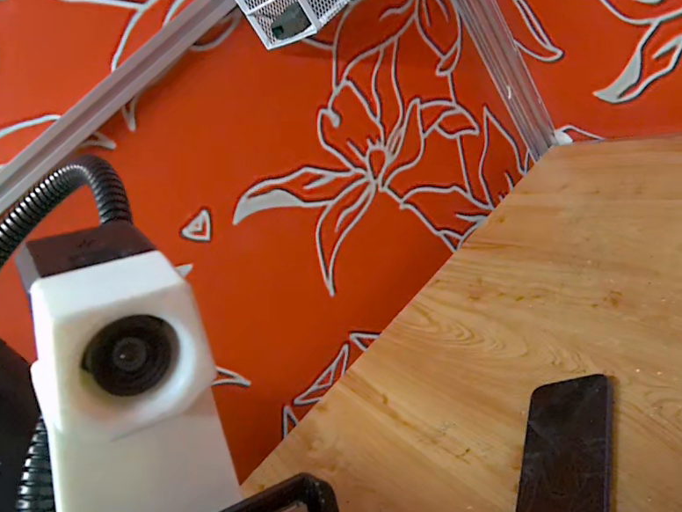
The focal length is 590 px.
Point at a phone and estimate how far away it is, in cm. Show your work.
Location: (562, 477)
Endpoints: (523, 457), (611, 459)
Size in pixels = sqrt((611 - 523)**2 + (459 - 457)**2) = 88 px
Real size ~ 7.2 cm
Depth = focal length * real size / size in pixels = 590 * 7.2 / 88 = 48.3 cm
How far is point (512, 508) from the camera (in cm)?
49.0
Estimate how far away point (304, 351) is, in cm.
82.6
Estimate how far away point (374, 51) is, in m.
0.787
